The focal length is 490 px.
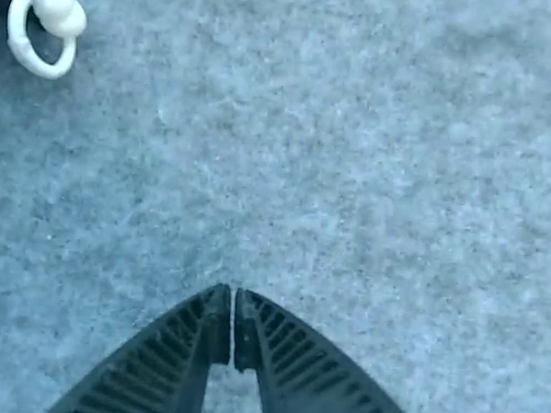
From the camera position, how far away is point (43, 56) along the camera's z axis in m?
0.140

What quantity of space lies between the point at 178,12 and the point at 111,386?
0.345 feet

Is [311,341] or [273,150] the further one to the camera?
[273,150]

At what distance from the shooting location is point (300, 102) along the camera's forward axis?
0.466ft

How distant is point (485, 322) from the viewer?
0.443 ft

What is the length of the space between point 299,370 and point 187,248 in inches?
2.05

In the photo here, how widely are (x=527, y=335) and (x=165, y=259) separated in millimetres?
100

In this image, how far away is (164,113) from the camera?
140mm

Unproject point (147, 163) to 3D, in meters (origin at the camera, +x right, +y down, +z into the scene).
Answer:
(-0.036, -0.012, 0.138)

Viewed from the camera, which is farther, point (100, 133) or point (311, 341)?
point (100, 133)

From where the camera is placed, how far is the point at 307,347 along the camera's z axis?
10.5 centimetres

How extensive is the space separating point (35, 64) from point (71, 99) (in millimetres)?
15

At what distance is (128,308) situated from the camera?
13.2 cm

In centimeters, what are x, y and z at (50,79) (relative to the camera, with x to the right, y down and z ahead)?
(-6.4, -3.6, 14.0)

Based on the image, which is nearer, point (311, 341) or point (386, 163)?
point (311, 341)

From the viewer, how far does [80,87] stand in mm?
140

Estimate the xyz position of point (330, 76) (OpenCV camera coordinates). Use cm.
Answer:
(1.6, -3.8, 14.3)

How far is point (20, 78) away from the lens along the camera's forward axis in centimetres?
14.0

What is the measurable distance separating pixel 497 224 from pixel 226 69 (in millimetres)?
88

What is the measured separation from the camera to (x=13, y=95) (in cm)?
13.9

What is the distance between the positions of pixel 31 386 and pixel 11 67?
8.8 cm
